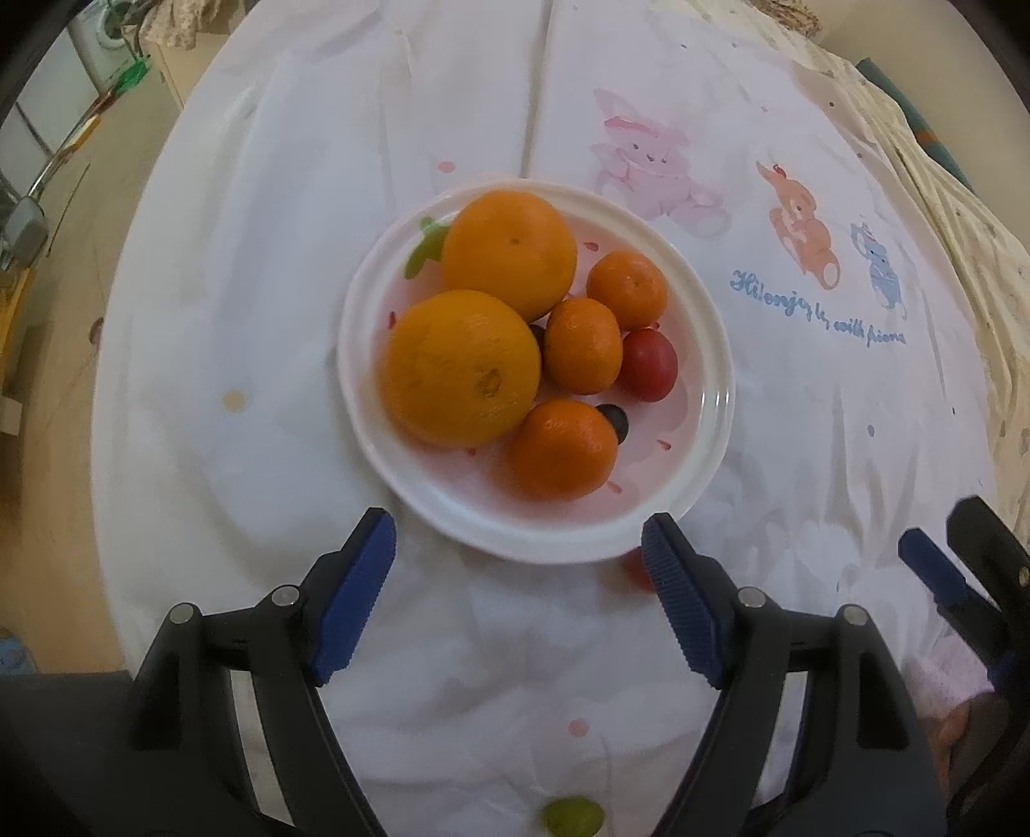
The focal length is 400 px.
Query: The round white plate at [712, 413] sits toward which compass direction, west or east, if this photo was taken with the camera level and looking south?
Result: west
Query: Which border of the image, right or left, is farther from the round white plate at [712, 413]?
Result: left
